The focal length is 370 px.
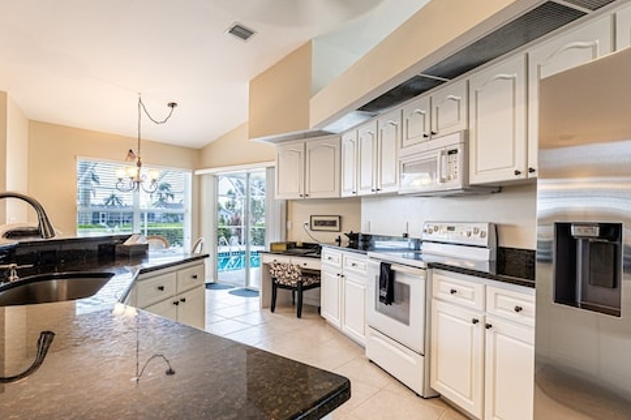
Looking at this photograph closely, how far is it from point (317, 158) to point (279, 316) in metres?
2.01

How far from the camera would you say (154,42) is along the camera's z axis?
3.63 m

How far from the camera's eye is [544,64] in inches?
79.6

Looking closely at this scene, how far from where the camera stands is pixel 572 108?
1380 millimetres

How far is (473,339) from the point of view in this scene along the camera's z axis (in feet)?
6.99

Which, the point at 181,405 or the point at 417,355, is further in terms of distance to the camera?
the point at 417,355

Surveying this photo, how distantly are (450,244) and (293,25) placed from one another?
2.15 meters

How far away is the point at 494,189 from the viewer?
2715 millimetres

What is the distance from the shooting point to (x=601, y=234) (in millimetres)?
1291

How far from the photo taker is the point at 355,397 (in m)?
2.50

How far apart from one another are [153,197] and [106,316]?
19.1 feet

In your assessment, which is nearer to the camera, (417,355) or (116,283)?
(116,283)

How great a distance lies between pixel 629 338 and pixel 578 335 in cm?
16

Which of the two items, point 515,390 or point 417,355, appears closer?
point 515,390

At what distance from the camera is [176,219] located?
6.74 meters

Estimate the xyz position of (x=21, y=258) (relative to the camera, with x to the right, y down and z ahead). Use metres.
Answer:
(-1.73, 0.29, 2.11)

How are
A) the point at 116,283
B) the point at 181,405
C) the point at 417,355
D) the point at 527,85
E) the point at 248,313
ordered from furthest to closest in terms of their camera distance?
1. the point at 248,313
2. the point at 417,355
3. the point at 527,85
4. the point at 116,283
5. the point at 181,405

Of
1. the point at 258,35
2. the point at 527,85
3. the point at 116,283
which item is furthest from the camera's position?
the point at 258,35

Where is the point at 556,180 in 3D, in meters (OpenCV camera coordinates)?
(0.91, -0.11, 1.41)

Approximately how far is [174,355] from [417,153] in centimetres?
255

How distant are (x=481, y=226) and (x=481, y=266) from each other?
1.71 feet

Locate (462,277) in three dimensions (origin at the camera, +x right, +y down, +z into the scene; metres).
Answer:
(0.88, 0.41, 2.21)

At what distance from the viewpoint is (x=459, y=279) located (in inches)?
87.9
